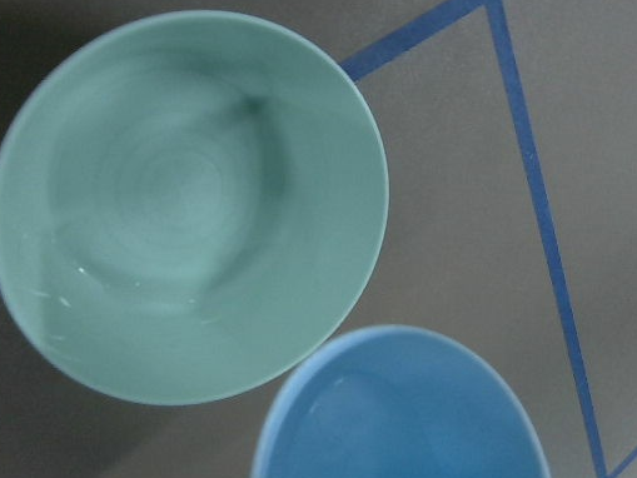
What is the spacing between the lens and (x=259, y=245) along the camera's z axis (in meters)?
0.219

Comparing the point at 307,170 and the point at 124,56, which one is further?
the point at 307,170

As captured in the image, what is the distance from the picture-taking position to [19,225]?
0.162m

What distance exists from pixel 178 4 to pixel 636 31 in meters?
0.242

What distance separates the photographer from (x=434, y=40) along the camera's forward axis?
23.9 centimetres

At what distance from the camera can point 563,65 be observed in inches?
10.97

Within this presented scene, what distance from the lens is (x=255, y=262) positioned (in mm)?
220

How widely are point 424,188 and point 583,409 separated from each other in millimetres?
229

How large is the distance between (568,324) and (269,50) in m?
0.267

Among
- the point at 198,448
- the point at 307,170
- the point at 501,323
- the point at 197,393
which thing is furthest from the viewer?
the point at 501,323

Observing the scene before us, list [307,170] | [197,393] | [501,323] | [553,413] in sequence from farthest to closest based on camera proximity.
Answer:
[553,413] > [501,323] > [307,170] > [197,393]

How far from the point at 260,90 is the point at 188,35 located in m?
0.036

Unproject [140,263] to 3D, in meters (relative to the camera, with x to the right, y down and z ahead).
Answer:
(-0.062, 0.008, 0.203)

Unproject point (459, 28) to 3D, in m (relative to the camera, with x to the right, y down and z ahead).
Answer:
(0.060, -0.090, 0.243)

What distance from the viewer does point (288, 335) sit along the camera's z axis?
0.666ft

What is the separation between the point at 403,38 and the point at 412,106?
28mm

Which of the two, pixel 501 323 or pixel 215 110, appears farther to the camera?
pixel 501 323

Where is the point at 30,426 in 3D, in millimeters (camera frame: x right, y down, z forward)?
(-101, 66, 208)

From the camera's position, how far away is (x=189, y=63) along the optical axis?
0.603 feet

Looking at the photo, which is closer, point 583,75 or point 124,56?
point 124,56

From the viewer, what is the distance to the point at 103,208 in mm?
191

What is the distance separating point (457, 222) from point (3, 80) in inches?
7.66

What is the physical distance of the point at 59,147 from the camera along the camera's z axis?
17.6 cm
